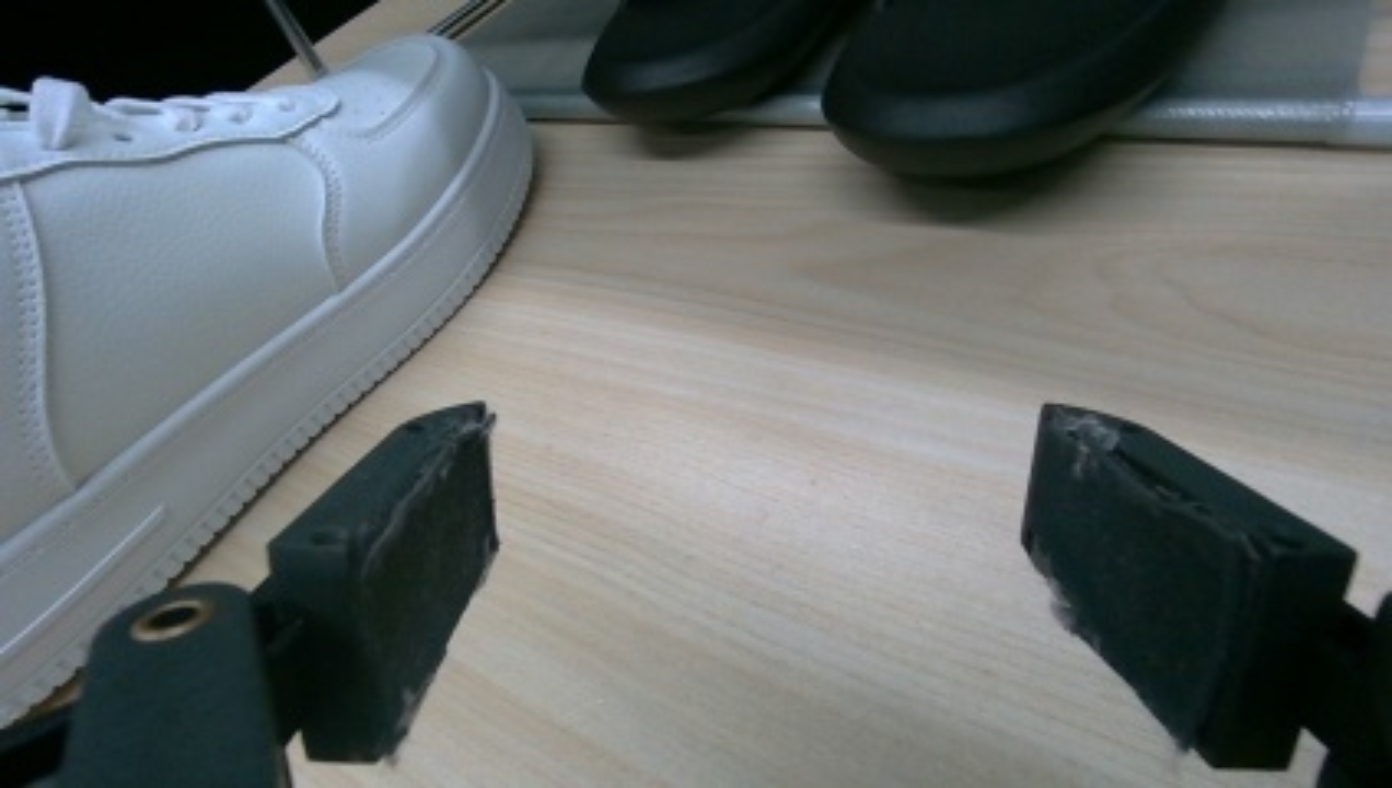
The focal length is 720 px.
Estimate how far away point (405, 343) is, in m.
0.230
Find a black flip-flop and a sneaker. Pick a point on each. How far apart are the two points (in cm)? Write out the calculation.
Black flip-flop: pixel (979, 87), depth: about 17.2 cm
Sneaker: pixel (254, 238), depth: about 19.4 cm
Offset in the image plane: about 19.2 cm
Depth offset = 19.4 - 17.2 = 2.2 cm
Distance = sqrt(offset in the image plane^2 + depth offset^2) = sqrt(19.2^2 + 2.2^2) = 19.3 cm
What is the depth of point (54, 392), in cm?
16.1
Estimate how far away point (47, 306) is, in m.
0.159
